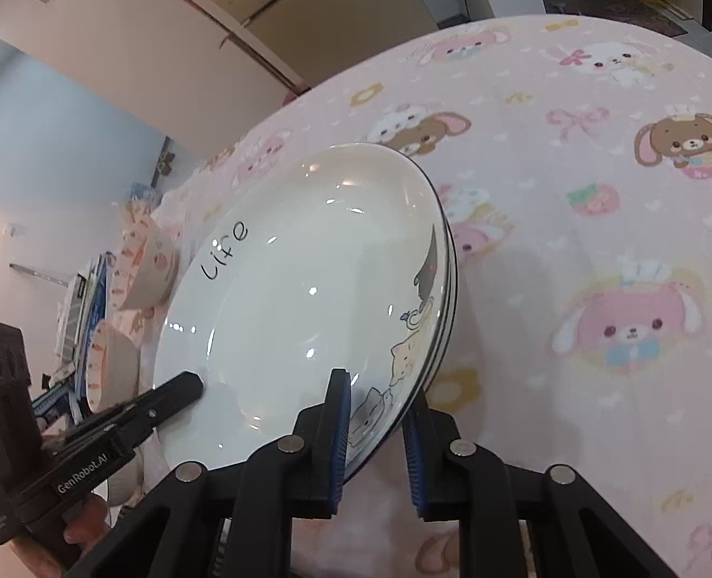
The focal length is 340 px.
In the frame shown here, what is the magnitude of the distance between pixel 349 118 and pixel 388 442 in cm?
26.3

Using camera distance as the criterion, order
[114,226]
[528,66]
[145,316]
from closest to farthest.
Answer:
[528,66] → [145,316] → [114,226]

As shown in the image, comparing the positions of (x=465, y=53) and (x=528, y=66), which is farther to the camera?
(x=465, y=53)

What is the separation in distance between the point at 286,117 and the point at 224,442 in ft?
1.075

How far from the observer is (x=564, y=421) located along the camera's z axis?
126 millimetres

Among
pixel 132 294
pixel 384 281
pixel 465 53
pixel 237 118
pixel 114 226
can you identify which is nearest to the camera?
pixel 384 281

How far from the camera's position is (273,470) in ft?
0.216

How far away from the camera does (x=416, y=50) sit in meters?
0.261

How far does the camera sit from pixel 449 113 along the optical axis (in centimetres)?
21.6

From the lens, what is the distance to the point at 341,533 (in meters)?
0.165

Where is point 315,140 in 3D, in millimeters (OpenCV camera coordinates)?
(-39, -140, 291)

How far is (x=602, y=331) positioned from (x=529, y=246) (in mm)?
60

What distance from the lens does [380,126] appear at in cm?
25.0

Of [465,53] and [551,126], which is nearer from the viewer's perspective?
[551,126]

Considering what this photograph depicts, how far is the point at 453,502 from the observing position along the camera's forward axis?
6.1cm

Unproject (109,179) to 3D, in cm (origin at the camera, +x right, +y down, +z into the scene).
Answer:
(-222.2, -98.8, 228.4)

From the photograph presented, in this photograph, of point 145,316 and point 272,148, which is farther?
point 145,316

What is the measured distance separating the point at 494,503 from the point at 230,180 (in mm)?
389

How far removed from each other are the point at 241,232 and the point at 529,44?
0.277 meters

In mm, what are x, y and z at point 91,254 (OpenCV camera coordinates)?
(-2065, -282, 1995)

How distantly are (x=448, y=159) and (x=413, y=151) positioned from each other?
0.029 meters

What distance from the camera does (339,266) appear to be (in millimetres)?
172

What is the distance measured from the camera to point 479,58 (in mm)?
218
